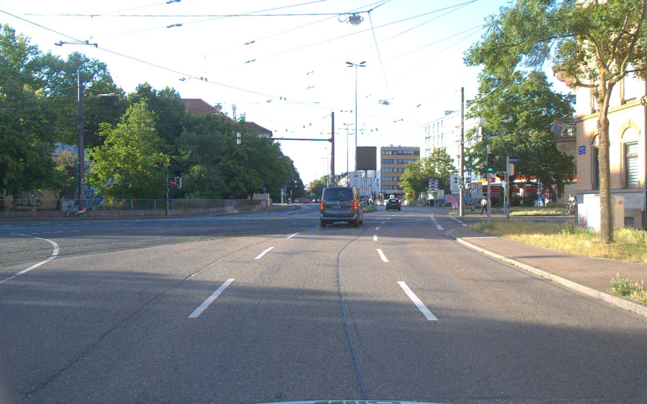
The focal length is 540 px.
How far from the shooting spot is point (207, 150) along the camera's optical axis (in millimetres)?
71133

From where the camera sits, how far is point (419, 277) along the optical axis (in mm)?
10052

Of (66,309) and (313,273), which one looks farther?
(313,273)

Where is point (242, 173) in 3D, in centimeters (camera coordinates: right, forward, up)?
(-1096, 6895, 307)

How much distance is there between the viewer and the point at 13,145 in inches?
1490

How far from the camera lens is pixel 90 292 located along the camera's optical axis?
8290 millimetres

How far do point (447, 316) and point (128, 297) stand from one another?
14.7ft

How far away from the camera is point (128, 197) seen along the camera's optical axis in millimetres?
45138

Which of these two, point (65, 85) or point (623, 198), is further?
point (65, 85)

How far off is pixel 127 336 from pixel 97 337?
0.29 m

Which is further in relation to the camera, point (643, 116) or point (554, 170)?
point (554, 170)

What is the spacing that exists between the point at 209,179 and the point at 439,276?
51534 mm

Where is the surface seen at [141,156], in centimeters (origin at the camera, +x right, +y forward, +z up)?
(-1521, 4412, 330)

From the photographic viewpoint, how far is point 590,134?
2639 centimetres

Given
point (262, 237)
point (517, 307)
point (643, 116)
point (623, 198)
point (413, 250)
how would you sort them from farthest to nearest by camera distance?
point (623, 198)
point (643, 116)
point (262, 237)
point (413, 250)
point (517, 307)

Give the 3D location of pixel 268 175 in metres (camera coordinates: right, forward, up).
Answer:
(-8.38, 75.97, 3.13)

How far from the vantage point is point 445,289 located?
29.0ft

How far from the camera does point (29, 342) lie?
5510 millimetres

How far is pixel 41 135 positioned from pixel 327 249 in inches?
1334

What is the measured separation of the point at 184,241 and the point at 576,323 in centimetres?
1268

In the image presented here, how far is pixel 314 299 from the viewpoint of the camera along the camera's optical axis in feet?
25.6

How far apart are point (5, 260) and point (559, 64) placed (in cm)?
1628

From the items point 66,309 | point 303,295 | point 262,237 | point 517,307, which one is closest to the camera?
point 66,309
